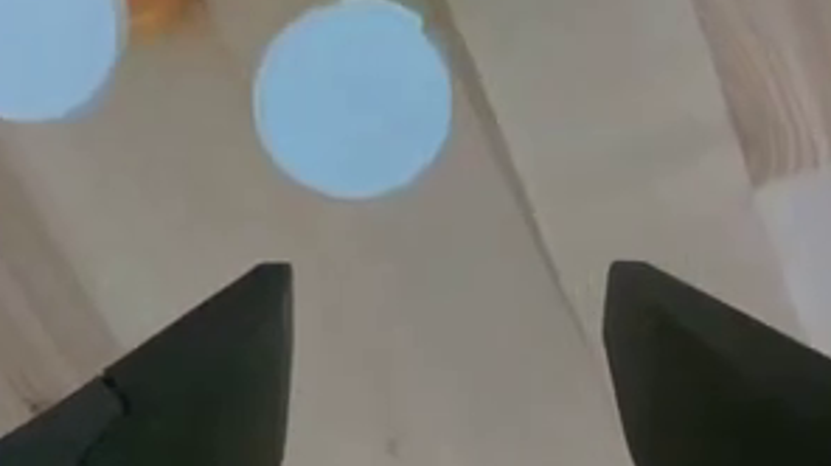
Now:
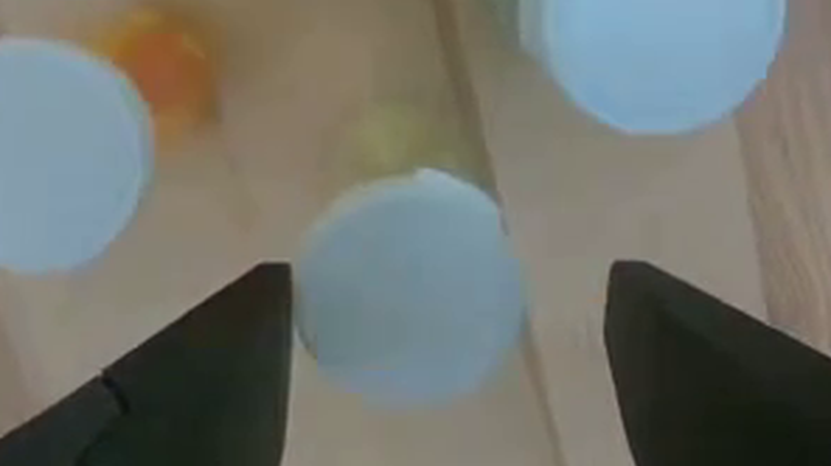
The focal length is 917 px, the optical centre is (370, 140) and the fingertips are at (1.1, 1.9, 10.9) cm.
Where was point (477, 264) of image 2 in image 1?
[408, 65]
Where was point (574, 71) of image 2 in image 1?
out of view
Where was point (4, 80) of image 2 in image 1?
out of view
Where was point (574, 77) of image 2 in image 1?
out of view
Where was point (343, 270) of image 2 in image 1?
[295, 85]
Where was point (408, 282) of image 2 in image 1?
[351, 87]
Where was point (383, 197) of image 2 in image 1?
[317, 22]
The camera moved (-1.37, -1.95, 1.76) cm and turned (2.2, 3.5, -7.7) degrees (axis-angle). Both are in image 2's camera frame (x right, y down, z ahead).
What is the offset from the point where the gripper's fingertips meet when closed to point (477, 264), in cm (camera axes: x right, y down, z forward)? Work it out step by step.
Same point in image 1: (408, 65)
Lens distortion: small
With the camera's turn undone = (408, 65) rotated by (-2.2, -3.5, 7.7) degrees = (359, 102)
Shift in y = 102 − 264 = -162 px
Pixels from centre = 102 − 140 = -38 px
Depth = (focal length × move down − pixels from centre × move ahead) / shift = (917 × (-1.95) − (-38) × 1.76) / (-162) = (-1788.15 − (-66.88)) / (-162) = -1721.27 / (-162) = 10.6 cm
Right of the camera = (x − centre x) × depth / focal length = (477 − 370) × 10.6 / 917 = 1.2 cm
Down from the camera = (y − centre y) × depth / focal length = (264 − 140) × 10.6 / 917 = 1.4 cm
Offset = (right, down, depth) − fingertips = (1.2, 1.4, 10.6) − (1.1, 1.9, 10.9) = (0.1, -0.5, -0.3) cm
Would the fingertips close on that exact spot? yes
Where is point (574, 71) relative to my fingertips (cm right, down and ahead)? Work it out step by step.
Same point in image 1: out of view, so can't triangulate
Estimated depth ≈ 9.7 cm
Right of the camera = (x − centre x) × depth / focal length = (574 − 370) × 9.7 / 917 = 2.2 cm
Down from the camera = (y − centre y) × depth / focal length = (71 − 140) × 9.7 / 917 = -0.7 cm
Offset = (right, down, depth) − fingertips = (2.2, -0.7, 9.7) − (1.1, 1.9, 10.9) = (1.1, -2.6, -1.2) cm
Would the fingertips close on that exact spot? no
